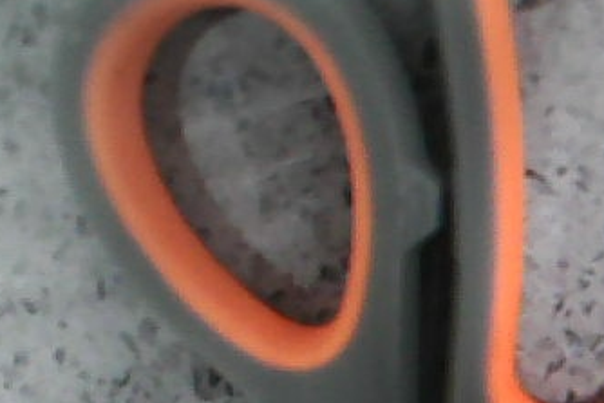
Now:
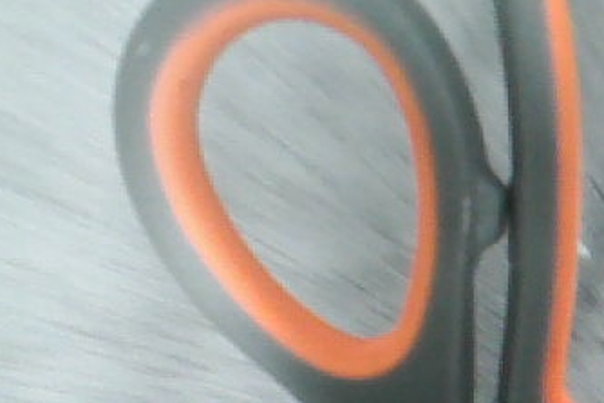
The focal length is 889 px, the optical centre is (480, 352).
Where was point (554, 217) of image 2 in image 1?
moved
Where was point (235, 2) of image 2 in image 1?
moved
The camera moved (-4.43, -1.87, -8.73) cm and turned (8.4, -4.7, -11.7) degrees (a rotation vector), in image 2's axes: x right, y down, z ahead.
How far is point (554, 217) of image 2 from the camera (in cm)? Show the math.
Match in image 1: it moved, so can't triangulate
Depth ≈ 9.2 cm
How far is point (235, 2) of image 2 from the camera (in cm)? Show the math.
Match in image 1: it moved, so can't triangulate
Depth ≈ 8.8 cm
